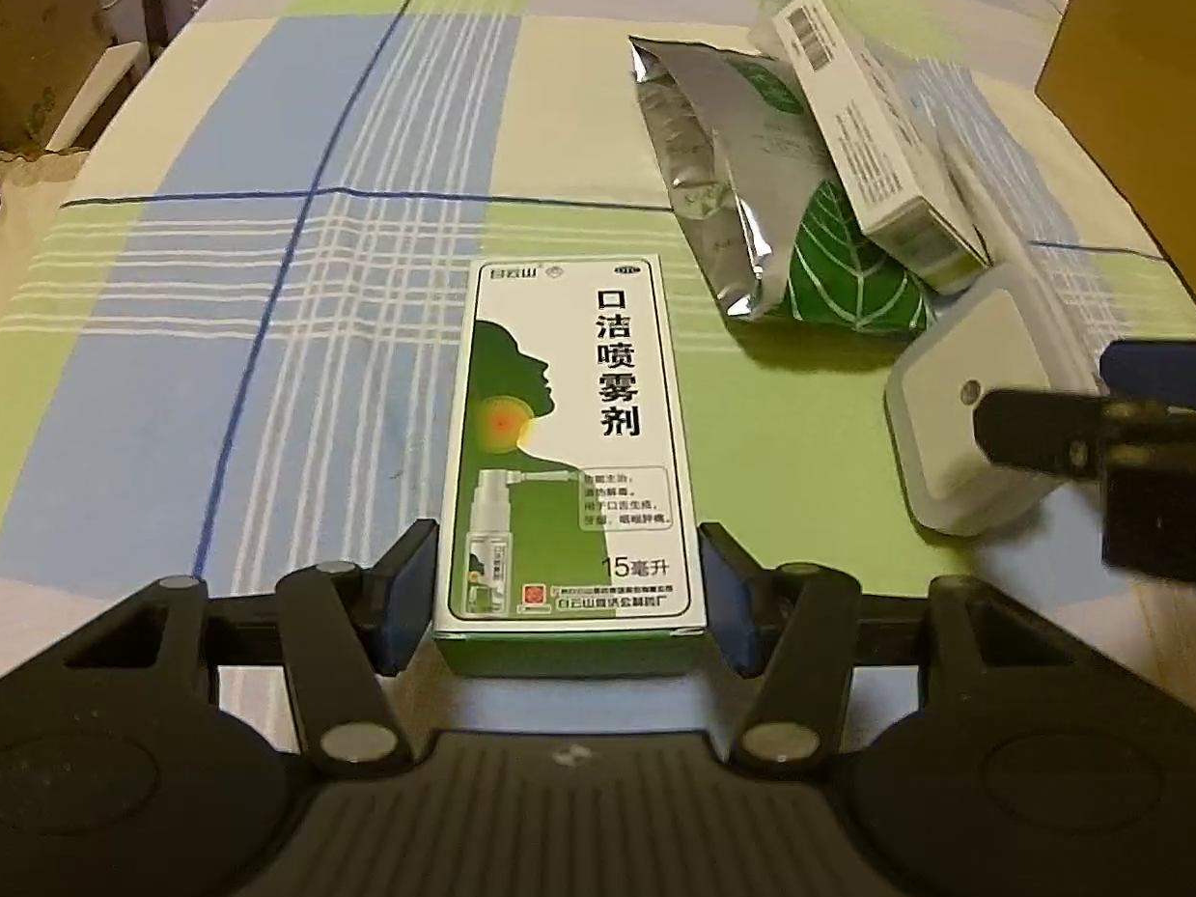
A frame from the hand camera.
Operator: To pick up the spray box, how wide is it across? Use cm. Roughly is fine. Tell me briefly.
Robot: 5 cm
Operator: For the spray box and the tablecloth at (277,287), which is farther from the camera? Tell me briefly.
Robot: The tablecloth is further away.
